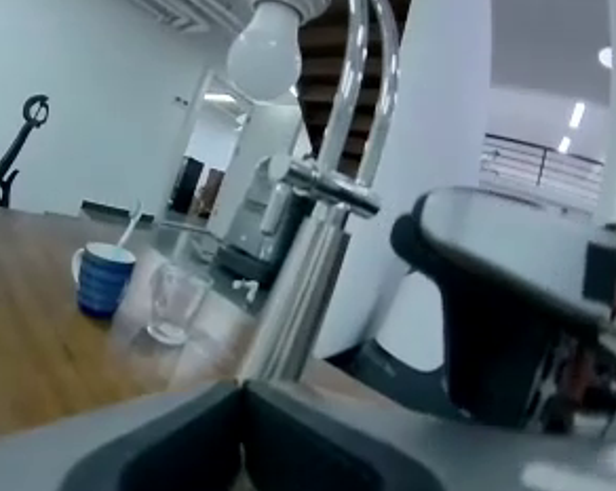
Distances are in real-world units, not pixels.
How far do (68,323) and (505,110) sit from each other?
524.8cm

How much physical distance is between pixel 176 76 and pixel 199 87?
0.312 m

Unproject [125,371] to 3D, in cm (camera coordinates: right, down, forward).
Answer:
(-19.4, 14.5, 30.0)

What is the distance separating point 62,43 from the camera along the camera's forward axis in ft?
6.245

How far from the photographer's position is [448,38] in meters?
1.497

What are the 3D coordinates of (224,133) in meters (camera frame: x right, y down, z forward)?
(-1.035, -1.451, 3.833)

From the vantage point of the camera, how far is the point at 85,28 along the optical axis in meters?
2.020

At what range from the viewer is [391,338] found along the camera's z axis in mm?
1451

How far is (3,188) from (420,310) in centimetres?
218.9

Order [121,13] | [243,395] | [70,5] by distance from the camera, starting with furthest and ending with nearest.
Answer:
[121,13] > [70,5] > [243,395]

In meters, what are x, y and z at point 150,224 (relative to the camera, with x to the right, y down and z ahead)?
(-1.688, -0.221, 3.144)

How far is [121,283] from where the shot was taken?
375mm

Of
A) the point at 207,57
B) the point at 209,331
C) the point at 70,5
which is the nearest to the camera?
the point at 209,331

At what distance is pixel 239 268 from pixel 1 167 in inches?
65.61

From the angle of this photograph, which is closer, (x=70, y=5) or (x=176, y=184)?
(x=70, y=5)

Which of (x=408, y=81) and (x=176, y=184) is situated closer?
(x=408, y=81)

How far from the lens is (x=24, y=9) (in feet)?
4.986

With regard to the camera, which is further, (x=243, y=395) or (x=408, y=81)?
(x=408, y=81)

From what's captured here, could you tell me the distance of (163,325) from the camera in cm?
40.7

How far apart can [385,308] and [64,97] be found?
3.078 metres

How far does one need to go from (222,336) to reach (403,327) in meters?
1.100

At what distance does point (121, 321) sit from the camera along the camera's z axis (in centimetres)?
39.4

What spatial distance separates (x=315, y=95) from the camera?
278.1 centimetres
